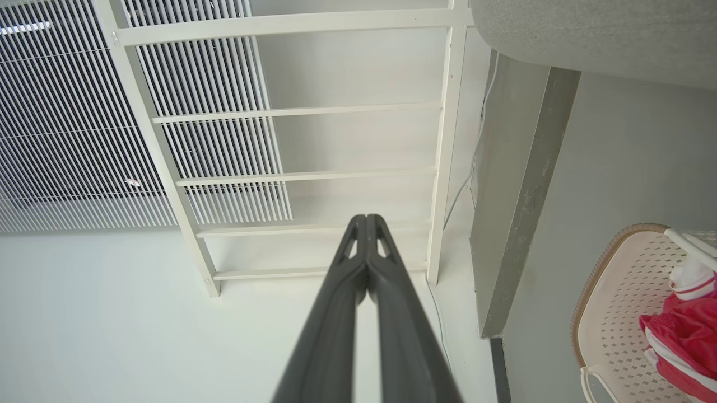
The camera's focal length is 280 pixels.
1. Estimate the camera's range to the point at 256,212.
94.7 cm
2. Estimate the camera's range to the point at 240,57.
72.9 cm
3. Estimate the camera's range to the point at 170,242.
109.9 cm
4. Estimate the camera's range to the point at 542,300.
75.5 cm
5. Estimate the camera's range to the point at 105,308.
102.2 cm
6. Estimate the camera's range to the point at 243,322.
101.1 cm
